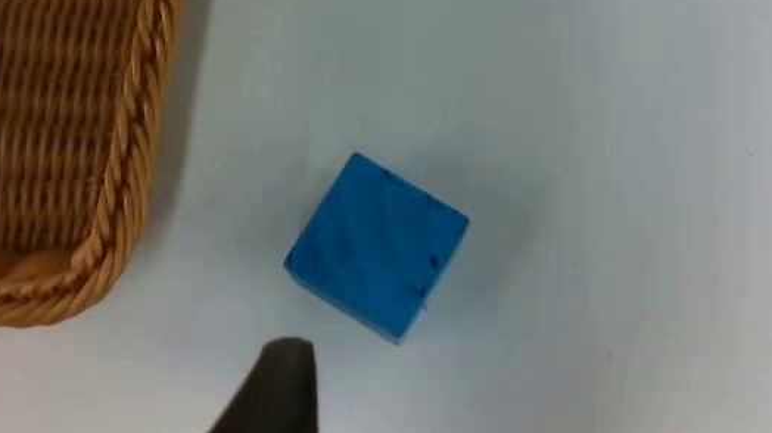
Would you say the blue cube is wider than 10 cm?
No
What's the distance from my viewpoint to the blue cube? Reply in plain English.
31.8 cm, roughly.
